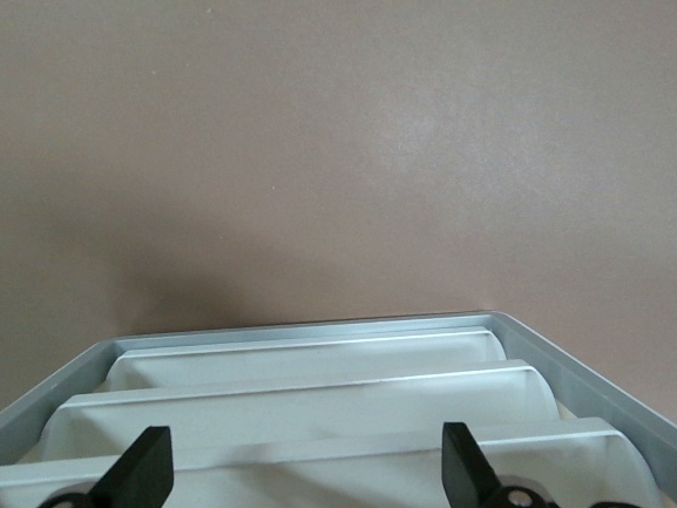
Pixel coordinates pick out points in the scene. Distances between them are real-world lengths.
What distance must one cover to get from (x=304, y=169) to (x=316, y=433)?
16.6 centimetres

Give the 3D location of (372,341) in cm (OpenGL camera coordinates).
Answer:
(2.3, -5.8, -30.1)

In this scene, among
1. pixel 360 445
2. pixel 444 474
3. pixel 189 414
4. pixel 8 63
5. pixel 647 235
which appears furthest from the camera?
pixel 647 235

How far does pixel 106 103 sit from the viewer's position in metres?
0.29

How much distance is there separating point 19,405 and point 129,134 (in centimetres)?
17.3

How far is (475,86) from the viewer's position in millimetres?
300

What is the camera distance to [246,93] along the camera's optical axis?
0.29 meters

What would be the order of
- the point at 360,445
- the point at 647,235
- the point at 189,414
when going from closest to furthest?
1. the point at 360,445
2. the point at 189,414
3. the point at 647,235

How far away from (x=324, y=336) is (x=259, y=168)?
121 millimetres

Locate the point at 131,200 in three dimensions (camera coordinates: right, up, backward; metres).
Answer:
(-0.138, 0.036, -0.304)

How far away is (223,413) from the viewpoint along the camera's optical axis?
228mm

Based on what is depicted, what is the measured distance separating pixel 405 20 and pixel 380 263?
0.16 metres

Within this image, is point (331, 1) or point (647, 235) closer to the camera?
point (331, 1)

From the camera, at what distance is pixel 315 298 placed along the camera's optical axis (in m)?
0.32

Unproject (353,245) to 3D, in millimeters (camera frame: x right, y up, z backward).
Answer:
(11, 6, -315)

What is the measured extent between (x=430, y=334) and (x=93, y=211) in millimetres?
240

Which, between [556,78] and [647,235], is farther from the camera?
[647,235]

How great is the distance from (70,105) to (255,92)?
11.9 centimetres

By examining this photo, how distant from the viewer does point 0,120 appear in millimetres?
292

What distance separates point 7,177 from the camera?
29.8 centimetres

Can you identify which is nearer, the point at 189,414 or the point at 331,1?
the point at 189,414

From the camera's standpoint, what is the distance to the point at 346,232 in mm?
313

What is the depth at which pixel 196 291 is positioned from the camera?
12.45 inches
